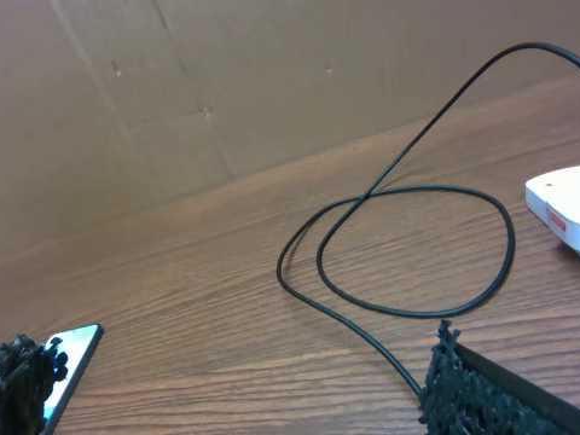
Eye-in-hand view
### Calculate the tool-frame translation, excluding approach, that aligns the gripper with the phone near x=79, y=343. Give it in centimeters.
18.0 left, 23.2 down

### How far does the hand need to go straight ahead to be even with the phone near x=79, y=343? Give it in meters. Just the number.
0.255

